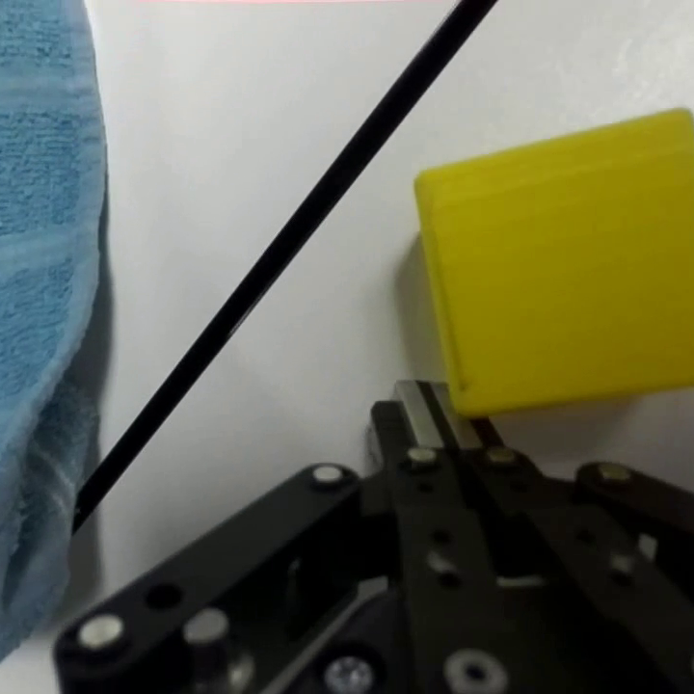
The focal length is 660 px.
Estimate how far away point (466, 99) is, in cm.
17.3
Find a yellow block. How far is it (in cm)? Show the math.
Pixel: (582, 271)
Edges: (550, 140), (598, 399)
Size in pixels = sqrt((598 - 550)^2 + (399 - 140)^2) = 263 px
True size: about 4.9 cm
Depth = focal length * true size / size in pixels = 660 * 4.9 / 263 = 12.3 cm
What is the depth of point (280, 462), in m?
0.190
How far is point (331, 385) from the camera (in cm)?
18.6
